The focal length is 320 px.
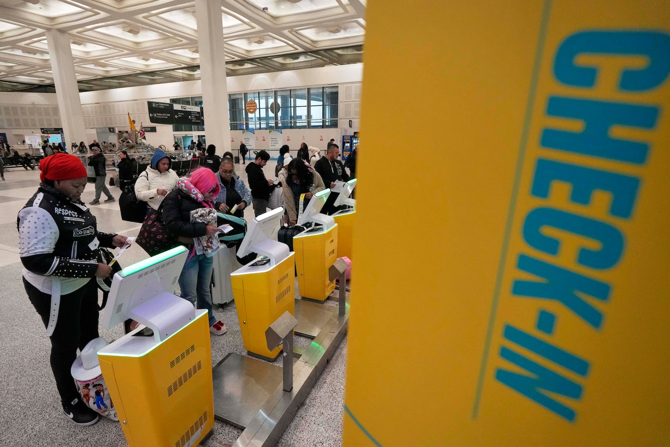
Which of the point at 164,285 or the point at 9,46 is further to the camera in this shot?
the point at 9,46

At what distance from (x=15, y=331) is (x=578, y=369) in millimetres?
4259

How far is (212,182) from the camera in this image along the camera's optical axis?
2611mm

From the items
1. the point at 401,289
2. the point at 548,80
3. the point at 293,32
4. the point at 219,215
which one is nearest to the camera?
the point at 548,80

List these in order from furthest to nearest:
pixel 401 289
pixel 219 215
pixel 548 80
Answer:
pixel 219 215
pixel 401 289
pixel 548 80

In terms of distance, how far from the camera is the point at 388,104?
61cm

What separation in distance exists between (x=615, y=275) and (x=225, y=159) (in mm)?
3716

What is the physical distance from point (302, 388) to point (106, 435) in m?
1.21

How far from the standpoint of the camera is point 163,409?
156 cm

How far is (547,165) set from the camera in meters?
0.47

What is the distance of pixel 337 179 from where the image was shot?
544 centimetres

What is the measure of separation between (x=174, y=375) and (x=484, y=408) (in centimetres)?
151

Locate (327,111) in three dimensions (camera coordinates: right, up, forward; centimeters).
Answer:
(-46, 667, 1930)

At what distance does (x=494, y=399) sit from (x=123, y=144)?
19.2m

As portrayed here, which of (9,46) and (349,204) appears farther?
(9,46)

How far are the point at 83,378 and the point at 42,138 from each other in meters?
28.5

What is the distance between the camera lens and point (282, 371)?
2426mm

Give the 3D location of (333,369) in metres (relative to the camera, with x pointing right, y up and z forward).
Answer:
(-0.01, -1.19, 2.66)

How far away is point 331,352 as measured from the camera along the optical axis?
279cm

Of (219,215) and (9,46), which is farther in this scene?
(9,46)

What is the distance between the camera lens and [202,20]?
9766 millimetres

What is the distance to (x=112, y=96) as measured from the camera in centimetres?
2591

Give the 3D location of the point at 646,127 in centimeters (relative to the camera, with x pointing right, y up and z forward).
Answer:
(37, 11, 39)
